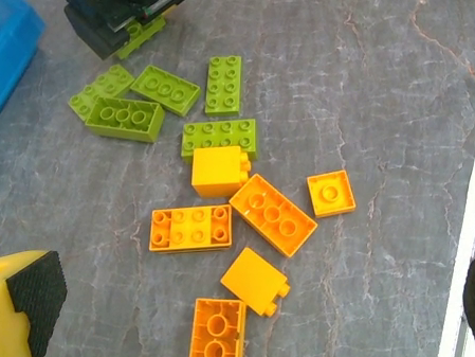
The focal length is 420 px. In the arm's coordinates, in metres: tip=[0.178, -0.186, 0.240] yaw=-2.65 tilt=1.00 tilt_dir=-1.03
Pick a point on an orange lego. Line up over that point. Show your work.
Orange lego: pixel (268, 211)
Going straight down, the gripper lands at: (298, 339)
Error right in the picture ≈ -0.018 m
Error up in the picture ≈ 0.087 m
Picture right, in the arm's axes = (cos(yaw), sin(yaw)) = (cos(-2.65), sin(-2.65)) = (-0.882, -0.472)
Picture up, in the arm's axes = (-sin(yaw), cos(yaw)) = (0.472, -0.882)
Move = error right × picture right + error up × picture up = -0.018 × (-0.882, -0.472) + 0.087 × (0.472, -0.882) = (0.057, -0.068) m
Target = tip + move = (0.178, -0.186) + (0.057, -0.068) = (0.235, -0.254) m
Length of the move = √(0.057² + (-0.068)²) = 0.089 m
Lined up already (within 0.02 m)? 0.089 ≥ 0.02, so no
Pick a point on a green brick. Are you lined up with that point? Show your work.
Green brick: pixel (162, 87)
Going straight down, the gripper lands at: (298, 339)
Error right in the picture ≈ -0.121 m
Error up in the picture ≈ 0.218 m
Picture right, in the arm's axes = (cos(yaw), sin(yaw)) = (cos(-2.65), sin(-2.65)) = (-0.882, -0.472)
Picture up, in the arm's axes = (-sin(yaw), cos(yaw)) = (0.472, -0.882)
Move = error right × picture right + error up × picture up = -0.121 × (-0.882, -0.472) + 0.218 × (0.472, -0.882) = (0.210, -0.135) m
Target = tip + move = (0.178, -0.186) + (0.210, -0.135) = (0.388, -0.321) m
Length of the move = √(0.210² + (-0.135)²) = 0.250 m
Lined up (within 0.02 m)? 0.250 ≥ 0.02, so no
